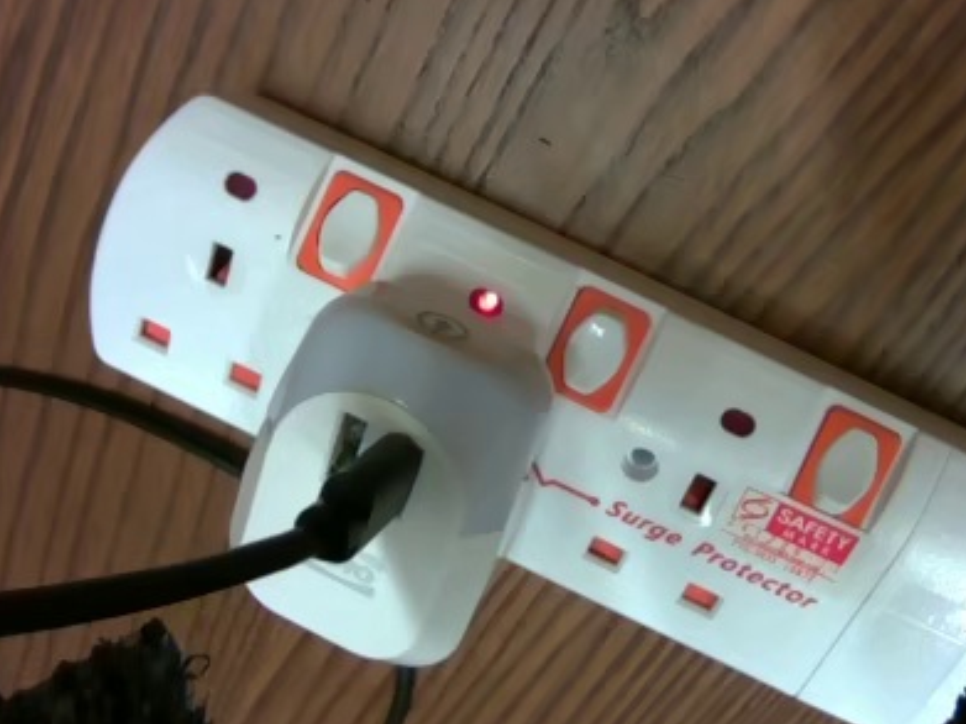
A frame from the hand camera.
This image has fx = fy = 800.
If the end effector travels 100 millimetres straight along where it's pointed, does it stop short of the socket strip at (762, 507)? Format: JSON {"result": false}
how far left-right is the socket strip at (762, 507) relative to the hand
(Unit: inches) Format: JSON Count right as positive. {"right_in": 1.3}
